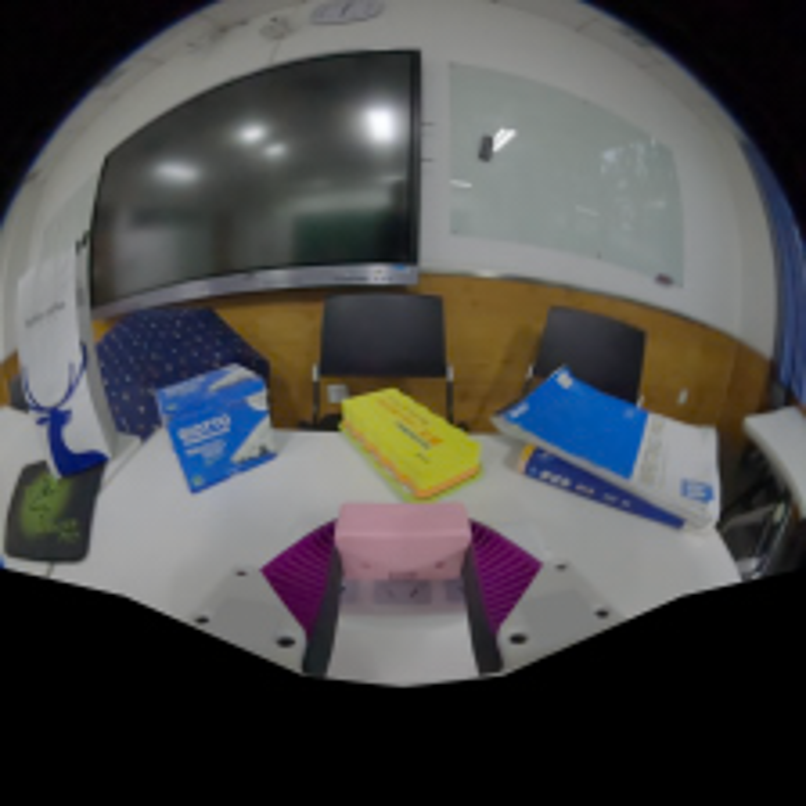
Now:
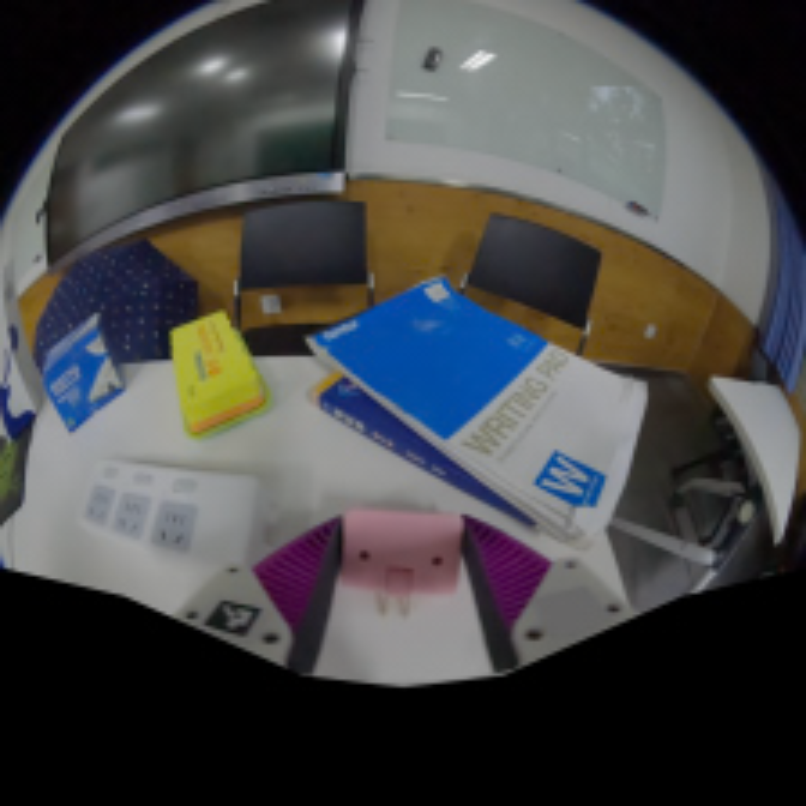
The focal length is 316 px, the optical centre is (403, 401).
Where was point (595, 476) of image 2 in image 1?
[708, 486]
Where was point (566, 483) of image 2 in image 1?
[698, 492]
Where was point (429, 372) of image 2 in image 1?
[595, 439]
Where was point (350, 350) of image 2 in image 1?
[537, 426]
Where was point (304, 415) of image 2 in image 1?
[512, 479]
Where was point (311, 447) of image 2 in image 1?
[532, 502]
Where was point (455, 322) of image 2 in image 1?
[588, 402]
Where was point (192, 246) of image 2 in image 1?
[259, 326]
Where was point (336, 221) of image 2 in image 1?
[417, 314]
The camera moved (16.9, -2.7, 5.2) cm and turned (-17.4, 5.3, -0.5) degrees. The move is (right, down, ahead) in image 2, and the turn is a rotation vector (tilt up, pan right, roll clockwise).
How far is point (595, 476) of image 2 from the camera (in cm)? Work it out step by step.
Same point in image 1: (708, 486)
Lens distortion: too large to triangulate
Depth by eye ≈ 20.0 cm
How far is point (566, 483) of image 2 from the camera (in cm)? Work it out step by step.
Same point in image 1: (698, 492)
Lens distortion: too large to triangulate
Depth by eye ≈ 19.7 cm
